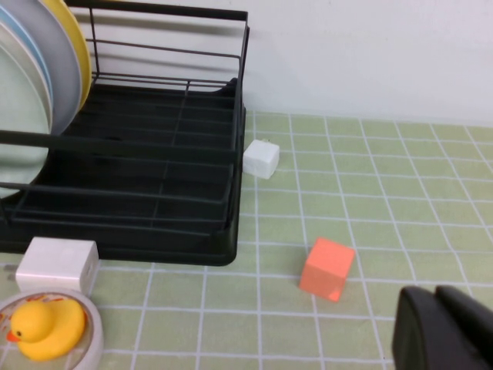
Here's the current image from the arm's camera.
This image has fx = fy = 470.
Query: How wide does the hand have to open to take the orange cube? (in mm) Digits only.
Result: 39
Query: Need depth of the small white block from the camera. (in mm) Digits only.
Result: 549
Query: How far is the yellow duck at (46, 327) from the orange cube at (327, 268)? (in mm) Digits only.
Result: 233
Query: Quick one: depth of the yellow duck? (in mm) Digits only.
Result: 354
